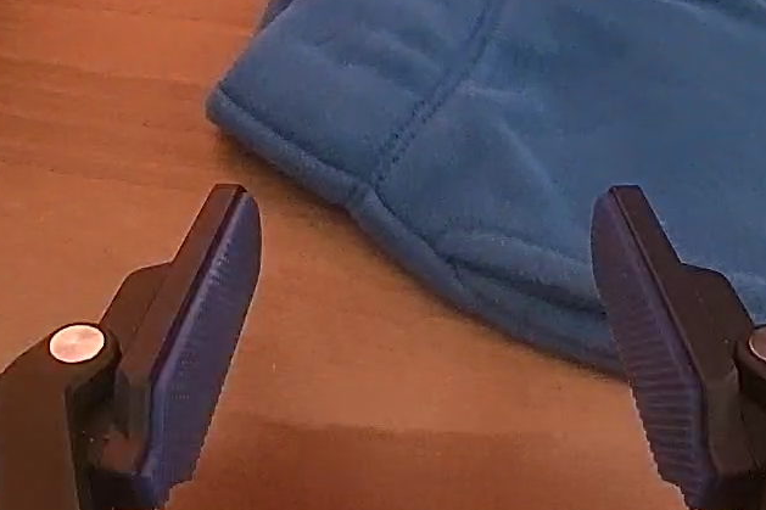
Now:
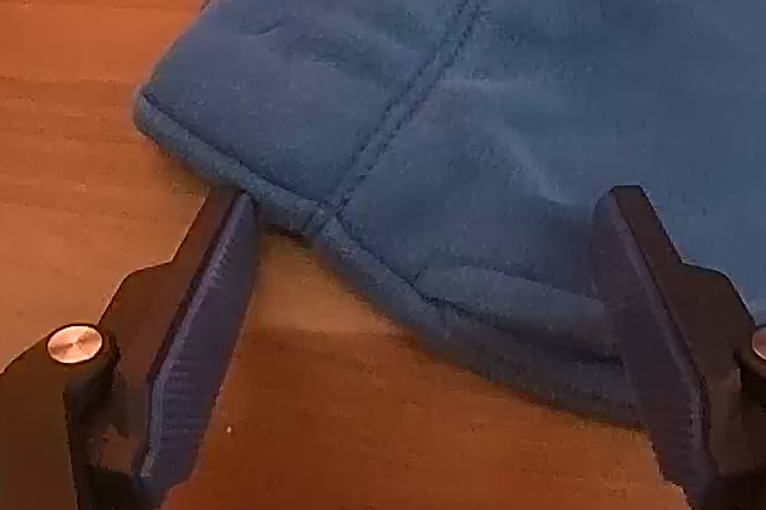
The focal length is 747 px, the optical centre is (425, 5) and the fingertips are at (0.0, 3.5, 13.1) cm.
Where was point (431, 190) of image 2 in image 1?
[449, 171]
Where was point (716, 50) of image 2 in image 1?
[679, 74]
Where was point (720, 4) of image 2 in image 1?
[683, 37]
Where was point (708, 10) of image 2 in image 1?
[673, 41]
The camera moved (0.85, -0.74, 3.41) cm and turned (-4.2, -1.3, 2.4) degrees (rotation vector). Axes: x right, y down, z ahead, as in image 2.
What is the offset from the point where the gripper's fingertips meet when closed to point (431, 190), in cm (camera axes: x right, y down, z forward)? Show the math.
In image 1: (449, 171)
Lens distortion: small
Corrected for the turn = (449, 171) rotated by (4.2, 1.3, -2.4) degrees = (471, 113)
Disparity in y = 113 - 190 = -77 px
Pixels from centre = 113 - 5 = 108 px
Depth = (focal length * move down - pixels from centre * move ahead) / disparity = (747 * (-0.74) - 108 * 3.41) / (-77) = (-552.78 - 368.28) / (-77) = -921.06 / (-77) = 12.0 cm
Right of the camera = (x - centre x) * depth / focal length = (431 - 425) * 12.0 / 747 = 0.1 cm
Down from the camera = (y - centre y) * depth / focal length = (190 - 5) * 12.0 / 747 = 3.0 cm
From the fingertips = (right, down, depth) - fingertips = (0.1, 3.0, 12.0) - (0.0, 3.5, 13.1) = (0.1, -0.5, -1.1) cm
Would the fingertips close on that exact spot? yes
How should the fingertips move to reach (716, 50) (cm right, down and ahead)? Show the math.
In image 1: (679, 74)
Lens distortion: large, but it has little effect on this depth
Corrected for the turn = (679, 74) rotated by (4.2, 1.3, -2.4) degrees = (699, 8)
Disparity in y = 8 - 50 = -42 px
Pixels from centre = 8 - 5 = 3 px
Depth = (focal length * move down - pixels from centre * move ahead) / disparity = (747 * (-0.74) - 3 * 3.41) / (-42) = (-552.78 - 10.23) / (-42) = -563.01 / (-42) = 13.4 cm
Right of the camera: about 5.5 cm
Down from the camera: about 0.9 cm
From the fingertips = (right, down, depth) - fingertips = (5.5, 0.9, 13.4) - (0.0, 3.5, 13.1) = (5.5, -2.6, 0.3) cm
Would the fingertips close on that exact spot? no
